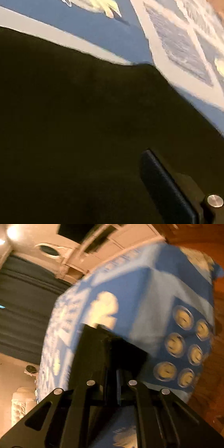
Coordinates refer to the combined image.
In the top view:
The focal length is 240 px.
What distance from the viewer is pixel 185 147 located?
0.247 metres

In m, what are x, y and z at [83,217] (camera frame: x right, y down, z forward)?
(-0.014, 0.063, 0.136)

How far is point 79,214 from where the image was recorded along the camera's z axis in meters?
0.135

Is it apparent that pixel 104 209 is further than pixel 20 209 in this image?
Yes

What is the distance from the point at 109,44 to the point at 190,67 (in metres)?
0.197

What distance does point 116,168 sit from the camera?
172 mm

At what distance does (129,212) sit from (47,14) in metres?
0.201

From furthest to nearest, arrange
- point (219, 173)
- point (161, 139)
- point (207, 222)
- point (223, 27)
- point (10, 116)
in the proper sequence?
1. point (223, 27)
2. point (219, 173)
3. point (161, 139)
4. point (10, 116)
5. point (207, 222)

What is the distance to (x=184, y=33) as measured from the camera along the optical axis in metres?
0.501

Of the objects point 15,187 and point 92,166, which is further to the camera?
point 92,166

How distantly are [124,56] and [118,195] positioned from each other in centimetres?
17.4

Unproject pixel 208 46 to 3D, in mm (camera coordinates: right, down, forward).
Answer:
(265, -159, 589)

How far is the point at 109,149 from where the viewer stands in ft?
0.589

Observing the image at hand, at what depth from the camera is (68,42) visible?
0.747 ft

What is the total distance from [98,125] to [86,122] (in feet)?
0.033

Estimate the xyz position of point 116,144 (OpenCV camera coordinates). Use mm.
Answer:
(4, 25, 186)

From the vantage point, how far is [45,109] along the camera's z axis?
0.159 metres

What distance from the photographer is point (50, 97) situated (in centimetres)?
16.5

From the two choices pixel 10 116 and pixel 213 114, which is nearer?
pixel 10 116

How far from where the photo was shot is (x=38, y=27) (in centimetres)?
21.1

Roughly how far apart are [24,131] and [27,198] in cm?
4.3

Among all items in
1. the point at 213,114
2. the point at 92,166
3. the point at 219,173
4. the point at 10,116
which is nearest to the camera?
the point at 10,116

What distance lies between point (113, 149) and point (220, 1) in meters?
2.504
